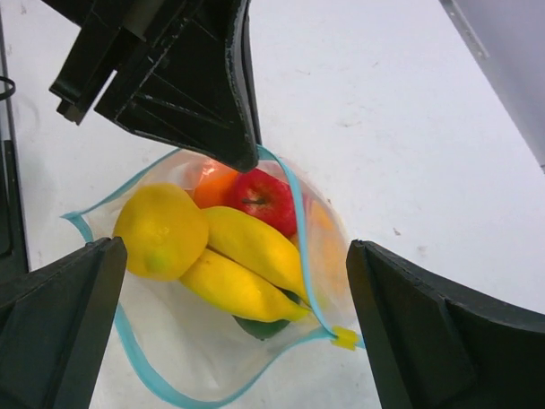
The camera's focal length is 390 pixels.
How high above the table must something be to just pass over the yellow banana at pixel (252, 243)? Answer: 16.3 cm
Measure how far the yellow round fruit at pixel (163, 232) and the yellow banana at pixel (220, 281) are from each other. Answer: 5.7 cm
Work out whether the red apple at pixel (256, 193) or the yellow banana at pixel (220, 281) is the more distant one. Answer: The red apple
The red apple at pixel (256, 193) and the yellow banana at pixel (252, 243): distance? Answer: 7.6 cm
